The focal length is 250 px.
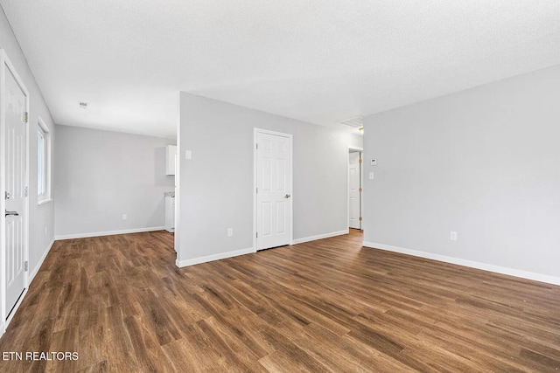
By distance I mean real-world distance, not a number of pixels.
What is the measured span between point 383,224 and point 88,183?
6108mm

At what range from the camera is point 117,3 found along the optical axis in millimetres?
1808

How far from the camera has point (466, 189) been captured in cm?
340

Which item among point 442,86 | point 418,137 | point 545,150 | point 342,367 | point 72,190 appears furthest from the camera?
point 72,190

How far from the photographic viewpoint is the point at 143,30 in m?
2.11

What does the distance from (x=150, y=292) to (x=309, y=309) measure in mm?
1620

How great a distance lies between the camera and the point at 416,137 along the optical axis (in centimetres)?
391

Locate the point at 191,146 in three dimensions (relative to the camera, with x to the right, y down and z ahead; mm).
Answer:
(-1237, -561, 3521)

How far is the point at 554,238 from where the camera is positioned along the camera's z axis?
274cm

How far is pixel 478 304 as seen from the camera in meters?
2.28

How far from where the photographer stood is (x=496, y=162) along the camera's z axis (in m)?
3.15

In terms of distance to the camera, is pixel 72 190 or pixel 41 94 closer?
pixel 41 94

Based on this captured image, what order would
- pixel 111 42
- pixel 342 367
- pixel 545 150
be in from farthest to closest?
pixel 545 150 → pixel 111 42 → pixel 342 367

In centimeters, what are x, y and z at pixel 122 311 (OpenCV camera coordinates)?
(-135, 108, 217)

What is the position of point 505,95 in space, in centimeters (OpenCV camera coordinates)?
(275, -111, 308)

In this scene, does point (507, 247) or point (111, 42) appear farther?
point (507, 247)

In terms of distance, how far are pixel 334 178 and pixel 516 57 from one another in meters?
3.39

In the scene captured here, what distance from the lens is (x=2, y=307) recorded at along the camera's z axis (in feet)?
5.96

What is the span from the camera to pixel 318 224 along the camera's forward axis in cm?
520

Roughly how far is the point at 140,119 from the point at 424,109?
4.97 metres

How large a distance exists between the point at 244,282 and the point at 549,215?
11.3 ft

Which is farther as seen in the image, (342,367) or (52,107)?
(52,107)

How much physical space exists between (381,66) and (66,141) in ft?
20.2
